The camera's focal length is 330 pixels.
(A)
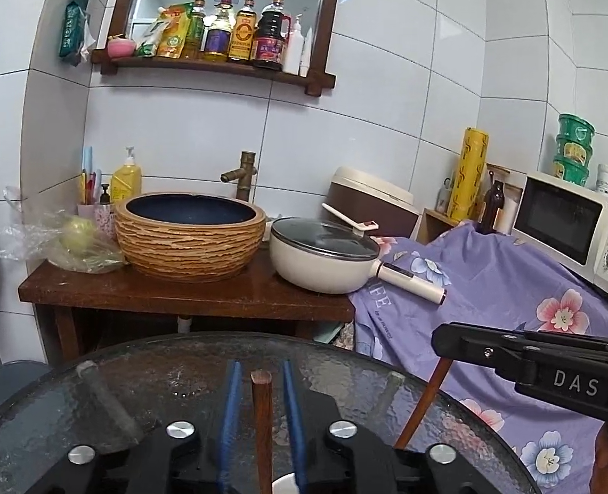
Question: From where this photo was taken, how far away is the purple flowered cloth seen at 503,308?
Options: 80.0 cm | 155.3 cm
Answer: 80.0 cm

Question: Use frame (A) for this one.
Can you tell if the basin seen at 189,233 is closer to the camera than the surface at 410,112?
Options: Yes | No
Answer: Yes

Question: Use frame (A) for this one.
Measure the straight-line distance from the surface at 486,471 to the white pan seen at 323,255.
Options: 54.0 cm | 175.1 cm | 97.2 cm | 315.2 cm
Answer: 54.0 cm

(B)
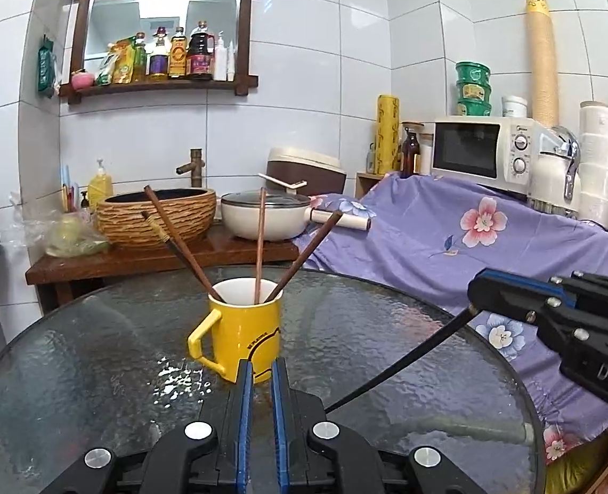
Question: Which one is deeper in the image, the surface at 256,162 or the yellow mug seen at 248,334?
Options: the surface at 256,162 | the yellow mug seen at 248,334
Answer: the surface at 256,162

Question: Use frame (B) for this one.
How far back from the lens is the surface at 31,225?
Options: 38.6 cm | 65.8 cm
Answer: 65.8 cm

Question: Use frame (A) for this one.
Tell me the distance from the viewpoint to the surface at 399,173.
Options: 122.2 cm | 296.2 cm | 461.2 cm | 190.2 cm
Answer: 122.2 cm

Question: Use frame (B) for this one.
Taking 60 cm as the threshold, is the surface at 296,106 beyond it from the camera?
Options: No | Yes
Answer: Yes

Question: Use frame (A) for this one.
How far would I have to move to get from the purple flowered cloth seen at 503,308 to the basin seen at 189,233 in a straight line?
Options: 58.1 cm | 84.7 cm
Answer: 84.7 cm

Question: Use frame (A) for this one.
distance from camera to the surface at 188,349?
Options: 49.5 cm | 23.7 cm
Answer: 49.5 cm

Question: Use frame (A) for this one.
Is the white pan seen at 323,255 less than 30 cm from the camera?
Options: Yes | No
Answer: No

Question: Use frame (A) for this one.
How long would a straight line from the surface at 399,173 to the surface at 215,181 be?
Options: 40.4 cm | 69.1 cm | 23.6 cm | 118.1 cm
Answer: 69.1 cm

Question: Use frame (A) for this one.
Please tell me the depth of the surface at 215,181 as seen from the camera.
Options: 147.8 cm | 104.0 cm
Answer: 104.0 cm

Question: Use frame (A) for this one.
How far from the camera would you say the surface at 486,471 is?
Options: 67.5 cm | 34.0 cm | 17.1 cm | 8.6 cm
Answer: 34.0 cm

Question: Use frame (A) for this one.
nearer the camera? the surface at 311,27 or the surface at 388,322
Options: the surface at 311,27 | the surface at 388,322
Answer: the surface at 388,322

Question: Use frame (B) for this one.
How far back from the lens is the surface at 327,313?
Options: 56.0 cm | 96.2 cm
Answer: 56.0 cm

